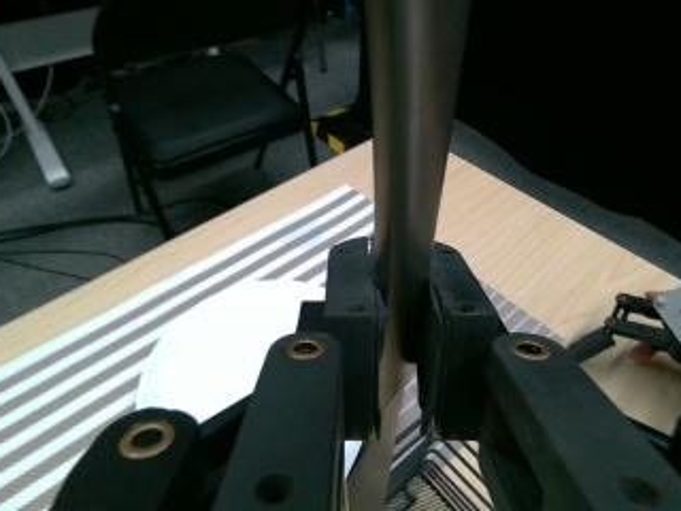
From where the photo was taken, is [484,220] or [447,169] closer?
[484,220]

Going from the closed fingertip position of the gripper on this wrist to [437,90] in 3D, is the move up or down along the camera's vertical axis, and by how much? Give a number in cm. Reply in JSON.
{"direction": "up", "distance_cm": 2.9}

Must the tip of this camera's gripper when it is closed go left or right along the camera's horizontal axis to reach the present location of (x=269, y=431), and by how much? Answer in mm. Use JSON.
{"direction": "left", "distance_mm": 21}

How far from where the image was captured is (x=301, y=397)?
62 millimetres

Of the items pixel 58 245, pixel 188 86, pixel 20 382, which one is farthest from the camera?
pixel 58 245

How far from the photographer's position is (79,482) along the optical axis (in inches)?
2.04

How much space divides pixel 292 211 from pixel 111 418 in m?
0.275

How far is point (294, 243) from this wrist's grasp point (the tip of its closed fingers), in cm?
38.9

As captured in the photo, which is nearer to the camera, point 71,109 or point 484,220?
point 484,220

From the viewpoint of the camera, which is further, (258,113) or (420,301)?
(258,113)

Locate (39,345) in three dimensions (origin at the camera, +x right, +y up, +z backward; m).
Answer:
(-0.265, -0.080, -0.412)

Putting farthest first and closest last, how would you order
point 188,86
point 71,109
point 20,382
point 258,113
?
point 71,109
point 188,86
point 258,113
point 20,382

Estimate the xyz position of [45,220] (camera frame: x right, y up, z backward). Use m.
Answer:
(-0.930, 0.111, -1.478)

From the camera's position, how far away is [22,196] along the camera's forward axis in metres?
1.555

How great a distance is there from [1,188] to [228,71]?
3.157 feet

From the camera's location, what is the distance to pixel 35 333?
1.383ft

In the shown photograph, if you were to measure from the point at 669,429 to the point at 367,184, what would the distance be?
384 millimetres

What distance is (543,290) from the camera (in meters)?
0.451

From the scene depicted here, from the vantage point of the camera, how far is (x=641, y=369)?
15.37 inches

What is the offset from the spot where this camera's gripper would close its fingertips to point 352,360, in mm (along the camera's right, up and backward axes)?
(-11, -11, 34)

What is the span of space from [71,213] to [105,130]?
19.27 inches

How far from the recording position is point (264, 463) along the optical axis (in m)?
0.052

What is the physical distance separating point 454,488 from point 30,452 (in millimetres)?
310

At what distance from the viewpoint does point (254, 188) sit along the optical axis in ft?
5.127

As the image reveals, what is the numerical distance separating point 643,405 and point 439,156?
1.322 feet

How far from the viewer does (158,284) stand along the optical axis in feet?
1.510

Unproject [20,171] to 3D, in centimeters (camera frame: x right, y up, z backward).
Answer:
(-112.9, 29.7, -165.2)
